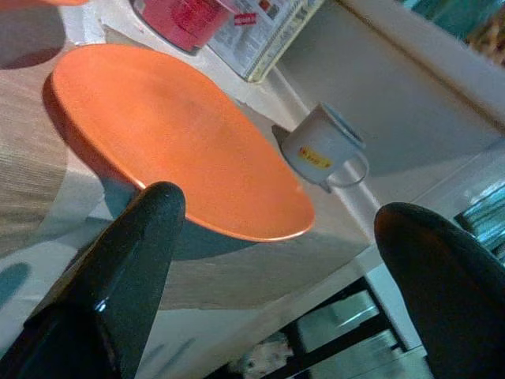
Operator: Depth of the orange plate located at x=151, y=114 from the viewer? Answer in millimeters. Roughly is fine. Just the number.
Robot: 255
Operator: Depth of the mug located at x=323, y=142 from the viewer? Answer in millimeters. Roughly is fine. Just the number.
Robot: 387
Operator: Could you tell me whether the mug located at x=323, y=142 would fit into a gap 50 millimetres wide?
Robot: No
